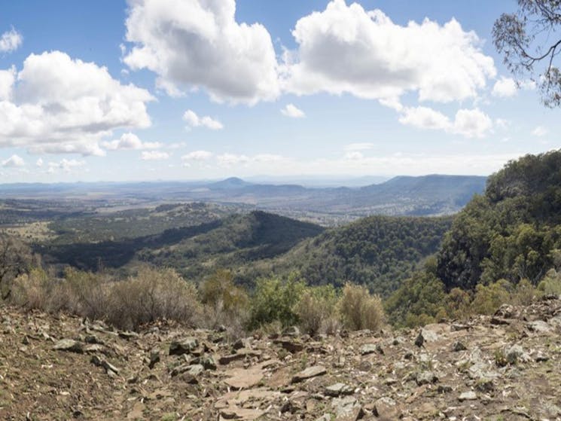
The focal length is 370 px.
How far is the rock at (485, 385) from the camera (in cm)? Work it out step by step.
Edge pixels: (474, 385), (494, 385)
True size ~ 35.3 cm
Size in the image = 494 - 474 = 20 px
Depth = focal length * true size / size in the image = 370 * 35.3 / 20 = 653.0 cm
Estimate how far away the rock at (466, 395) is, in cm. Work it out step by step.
Edge pixels: (457, 397), (477, 395)
True size ~ 32.6 cm
Size in the image = sqrt((477 - 457)**2 + (397 - 395)**2) = 20 px
Depth = focal length * true size / size in the image = 370 * 32.6 / 20 = 603.1 cm
